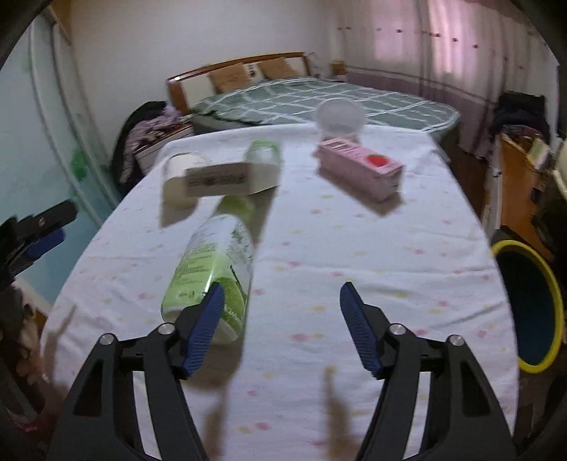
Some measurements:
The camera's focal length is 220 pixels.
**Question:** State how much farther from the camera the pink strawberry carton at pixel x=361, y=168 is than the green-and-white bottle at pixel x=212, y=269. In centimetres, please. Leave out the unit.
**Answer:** 10.9

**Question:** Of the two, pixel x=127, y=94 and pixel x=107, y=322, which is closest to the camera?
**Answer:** pixel x=107, y=322

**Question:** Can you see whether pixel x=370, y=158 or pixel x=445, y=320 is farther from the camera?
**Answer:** pixel x=370, y=158

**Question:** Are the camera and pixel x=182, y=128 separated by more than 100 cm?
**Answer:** yes

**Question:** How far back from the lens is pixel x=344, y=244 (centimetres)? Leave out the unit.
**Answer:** 21.5

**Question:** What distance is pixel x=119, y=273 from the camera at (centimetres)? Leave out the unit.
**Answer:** 22.4

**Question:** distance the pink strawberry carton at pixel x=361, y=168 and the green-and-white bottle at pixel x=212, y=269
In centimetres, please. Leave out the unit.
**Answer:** 20.7

